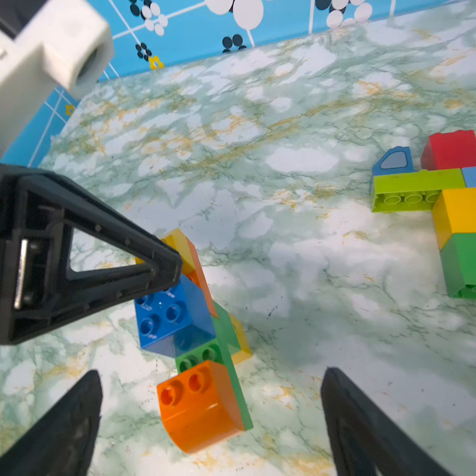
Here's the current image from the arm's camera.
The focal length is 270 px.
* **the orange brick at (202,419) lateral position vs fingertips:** Left by 0.2 cm.
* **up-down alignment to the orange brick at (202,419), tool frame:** Down by 4.2 cm.
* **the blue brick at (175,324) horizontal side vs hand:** Left.
